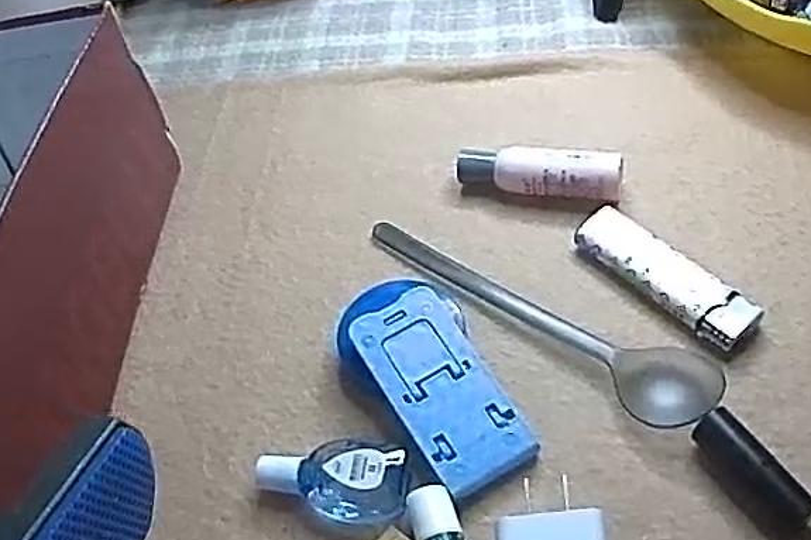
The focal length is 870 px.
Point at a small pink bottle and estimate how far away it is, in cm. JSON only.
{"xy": [540, 174], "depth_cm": 37.2}
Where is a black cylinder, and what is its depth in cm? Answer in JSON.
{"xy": [756, 481], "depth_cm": 27.3}
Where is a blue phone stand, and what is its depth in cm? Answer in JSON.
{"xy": [432, 389], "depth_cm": 30.3}
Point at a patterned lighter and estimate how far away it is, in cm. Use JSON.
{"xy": [667, 279], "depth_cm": 33.6}
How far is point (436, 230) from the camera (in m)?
0.375
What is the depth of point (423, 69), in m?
0.445
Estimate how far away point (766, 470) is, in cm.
27.2
